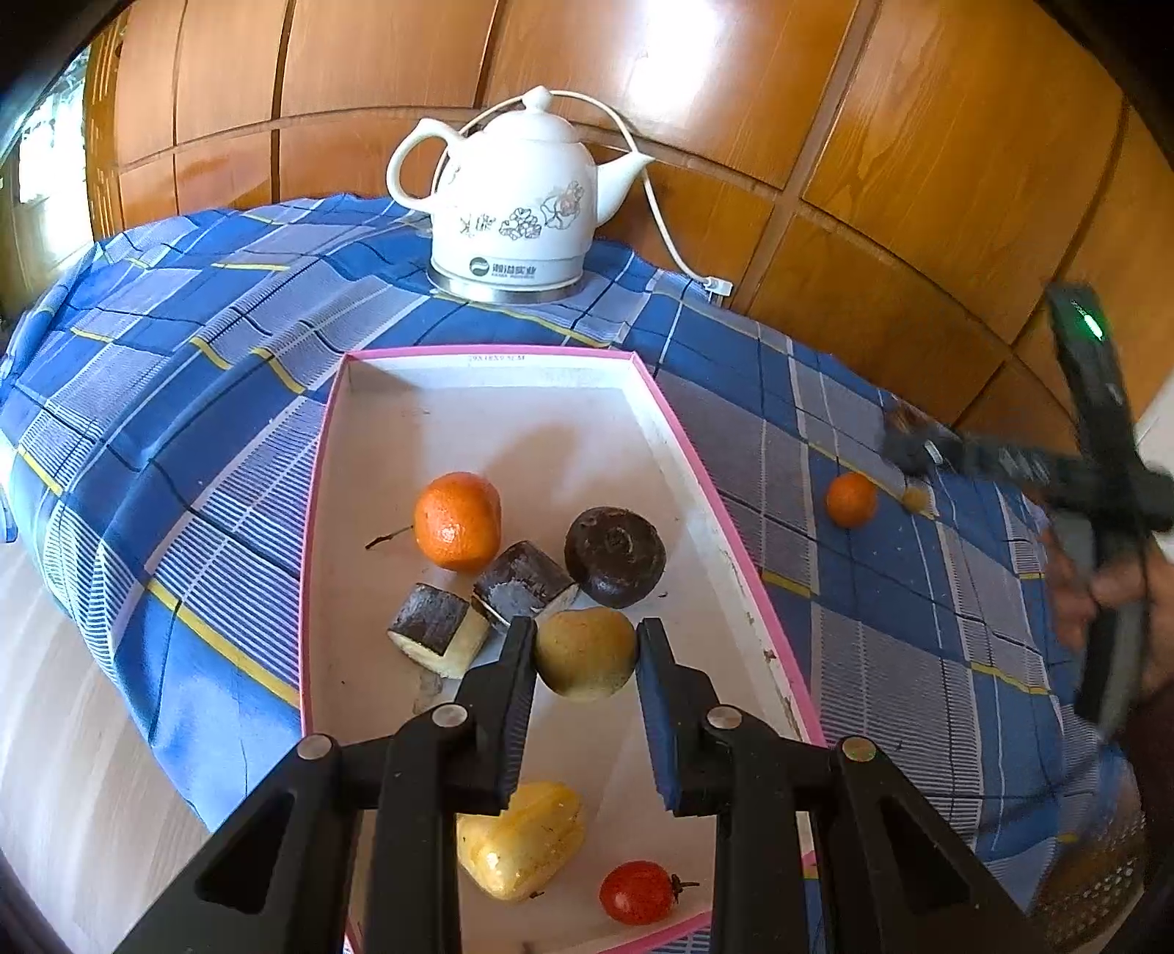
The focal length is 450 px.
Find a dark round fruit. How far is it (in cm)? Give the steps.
Location: (615, 545)
Edge pixels: (572, 522), (655, 587)
Size in the image = √((655 - 572)² + (587 - 522)²) = 105 px
Real size ≈ 4.6 cm
Depth = focal length × real size / size in the image = 450 × 4.6 / 105 = 19.7 cm
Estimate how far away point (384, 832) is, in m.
0.04
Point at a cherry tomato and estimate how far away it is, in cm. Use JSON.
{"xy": [637, 892], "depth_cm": 11.0}
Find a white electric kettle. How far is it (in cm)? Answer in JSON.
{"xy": [514, 213], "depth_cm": 29.6}
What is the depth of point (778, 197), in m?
0.39
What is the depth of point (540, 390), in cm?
28.1
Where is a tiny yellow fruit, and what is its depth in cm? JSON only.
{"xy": [914, 500], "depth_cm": 32.4}
